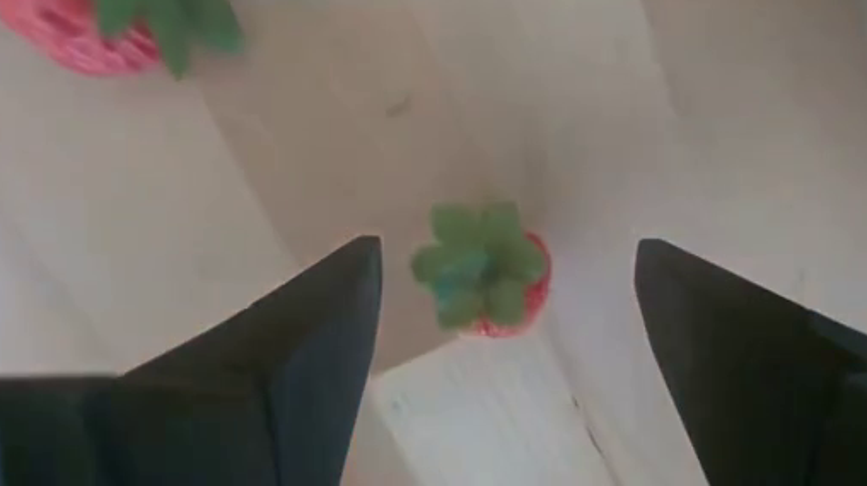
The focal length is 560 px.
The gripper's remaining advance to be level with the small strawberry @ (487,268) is 0.6 centimeters.
